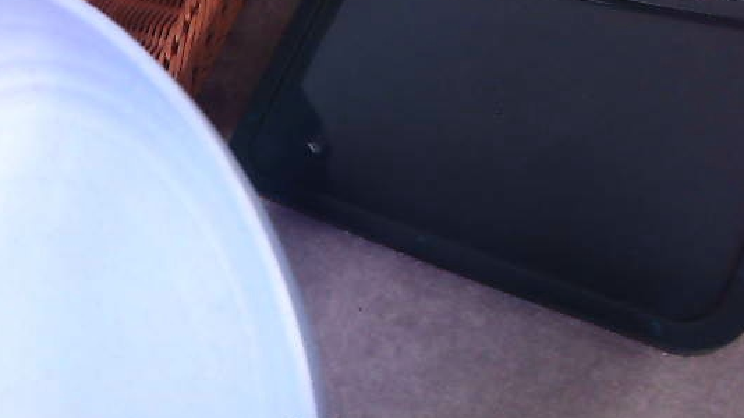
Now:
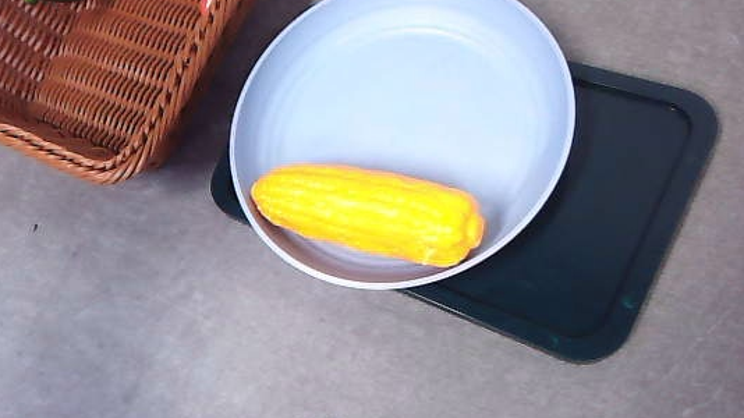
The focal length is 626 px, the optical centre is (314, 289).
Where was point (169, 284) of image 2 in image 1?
hidden
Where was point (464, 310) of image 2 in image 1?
[536, 291]
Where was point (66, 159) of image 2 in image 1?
hidden
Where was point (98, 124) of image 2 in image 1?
hidden
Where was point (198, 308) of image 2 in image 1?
hidden
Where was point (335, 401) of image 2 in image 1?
[377, 407]
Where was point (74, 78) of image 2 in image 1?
hidden
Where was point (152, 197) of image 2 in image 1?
hidden
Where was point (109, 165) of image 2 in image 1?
hidden
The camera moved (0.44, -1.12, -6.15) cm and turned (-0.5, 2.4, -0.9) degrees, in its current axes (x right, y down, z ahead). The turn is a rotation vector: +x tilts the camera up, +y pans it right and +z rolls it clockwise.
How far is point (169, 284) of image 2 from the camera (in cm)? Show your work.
Same point in image 1: hidden, so can't triangulate
Depth by eye ~ 41.2 cm
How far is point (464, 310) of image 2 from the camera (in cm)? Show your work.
Same point in image 1: (536, 291)
Lens distortion: small
With the camera's turn undone = (536, 291) rotated by (0.5, -2.4, 0.9) degrees = (507, 289)
Parallax in x = 507 - 464 = 43 px
Pixels from centre = 507 - 314 = 193 px
Depth = (focal length * move right - pixels from centre * move ahead) / parallax = (626 * 0.44 - 193 * (-6.15)) / 43 = (275.44 - (-1186.95)) / 43 = 1462.39 / 43 = 34.0 cm
